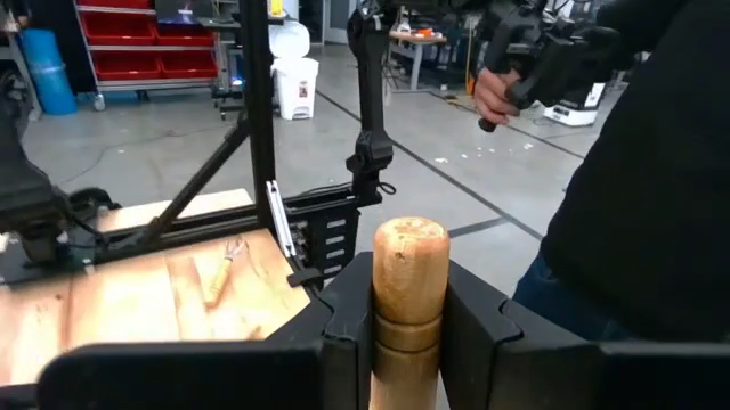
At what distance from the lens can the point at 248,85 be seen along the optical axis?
623 millimetres

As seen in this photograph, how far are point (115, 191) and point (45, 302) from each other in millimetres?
2264

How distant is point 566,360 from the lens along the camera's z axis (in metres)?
0.04

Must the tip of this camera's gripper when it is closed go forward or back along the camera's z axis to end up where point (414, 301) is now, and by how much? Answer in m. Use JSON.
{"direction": "back", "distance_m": 0.030}

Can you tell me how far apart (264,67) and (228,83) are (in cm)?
409.0

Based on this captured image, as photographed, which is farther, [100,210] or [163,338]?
[100,210]

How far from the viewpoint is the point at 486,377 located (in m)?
0.06

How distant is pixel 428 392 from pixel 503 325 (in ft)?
0.12

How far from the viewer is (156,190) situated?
2518 mm

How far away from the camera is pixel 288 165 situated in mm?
3039

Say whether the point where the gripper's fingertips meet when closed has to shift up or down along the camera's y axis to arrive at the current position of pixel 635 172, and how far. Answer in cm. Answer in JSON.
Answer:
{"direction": "up", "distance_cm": 6.6}

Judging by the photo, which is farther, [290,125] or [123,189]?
[290,125]

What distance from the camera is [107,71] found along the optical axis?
3.81 m

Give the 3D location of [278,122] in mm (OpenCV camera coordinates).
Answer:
(-950, -918, 3933)

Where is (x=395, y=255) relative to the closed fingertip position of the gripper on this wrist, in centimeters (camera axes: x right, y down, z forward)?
(-0.4, -0.9, -3.2)

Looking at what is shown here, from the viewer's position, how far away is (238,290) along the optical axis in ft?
2.01

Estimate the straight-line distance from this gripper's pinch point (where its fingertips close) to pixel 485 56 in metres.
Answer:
0.44

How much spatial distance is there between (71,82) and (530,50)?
4.68 meters

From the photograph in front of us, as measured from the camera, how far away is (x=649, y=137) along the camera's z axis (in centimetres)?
46.1

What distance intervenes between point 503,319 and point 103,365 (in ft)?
0.19

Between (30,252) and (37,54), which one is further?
(37,54)

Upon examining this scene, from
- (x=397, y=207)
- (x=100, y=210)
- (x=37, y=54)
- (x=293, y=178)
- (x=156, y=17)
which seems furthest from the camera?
(x=156, y=17)

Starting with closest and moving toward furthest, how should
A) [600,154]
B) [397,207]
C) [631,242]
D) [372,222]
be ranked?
[631,242]
[600,154]
[372,222]
[397,207]

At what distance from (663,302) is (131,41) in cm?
472.1

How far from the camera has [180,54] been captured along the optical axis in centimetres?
412.7

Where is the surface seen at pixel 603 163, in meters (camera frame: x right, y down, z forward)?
(0.338, -0.065, 0.525)

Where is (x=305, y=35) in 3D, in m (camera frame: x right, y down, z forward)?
(-0.674, -1.854, 3.943)
